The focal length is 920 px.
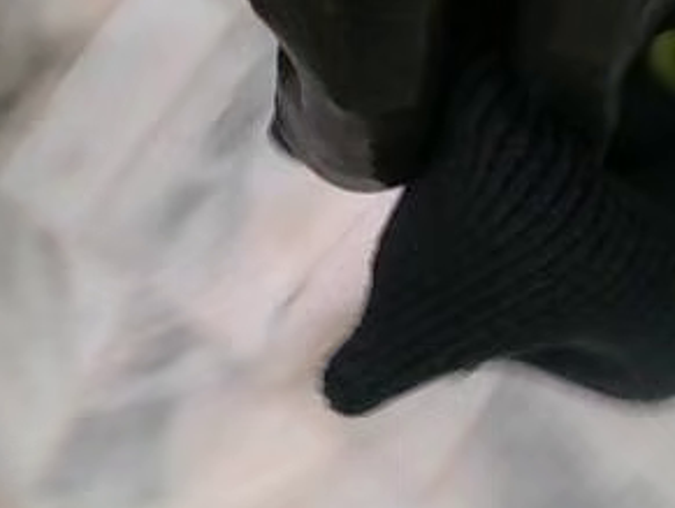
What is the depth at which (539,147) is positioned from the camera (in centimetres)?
7.0

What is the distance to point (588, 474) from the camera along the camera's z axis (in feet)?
2.35

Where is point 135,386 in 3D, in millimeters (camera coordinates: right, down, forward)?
(-191, 126, 886)

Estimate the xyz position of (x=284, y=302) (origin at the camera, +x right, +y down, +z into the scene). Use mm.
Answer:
(-47, 43, 823)

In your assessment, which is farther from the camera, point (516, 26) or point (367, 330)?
point (367, 330)

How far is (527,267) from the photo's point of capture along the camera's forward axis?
2.90 inches

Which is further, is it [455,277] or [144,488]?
[144,488]

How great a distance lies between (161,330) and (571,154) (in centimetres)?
82.7

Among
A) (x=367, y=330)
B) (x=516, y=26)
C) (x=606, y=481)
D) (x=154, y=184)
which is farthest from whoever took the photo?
(x=154, y=184)

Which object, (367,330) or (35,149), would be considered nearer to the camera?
(367,330)

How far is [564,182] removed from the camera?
0.230ft

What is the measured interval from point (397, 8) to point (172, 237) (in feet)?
2.67

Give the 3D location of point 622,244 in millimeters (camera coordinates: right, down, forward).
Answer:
(23, -1, 74)

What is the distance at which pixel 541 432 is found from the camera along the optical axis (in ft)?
2.40

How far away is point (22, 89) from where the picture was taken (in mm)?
912

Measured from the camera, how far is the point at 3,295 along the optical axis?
938 millimetres

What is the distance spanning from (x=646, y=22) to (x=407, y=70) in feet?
0.06

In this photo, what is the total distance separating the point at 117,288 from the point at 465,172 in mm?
845

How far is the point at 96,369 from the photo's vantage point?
0.90m

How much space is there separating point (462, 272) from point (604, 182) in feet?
0.04

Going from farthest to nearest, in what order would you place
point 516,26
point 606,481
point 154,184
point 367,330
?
point 154,184 → point 606,481 → point 367,330 → point 516,26

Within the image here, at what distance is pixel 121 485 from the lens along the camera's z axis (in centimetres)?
90.0

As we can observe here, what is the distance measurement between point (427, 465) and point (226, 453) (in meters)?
0.20
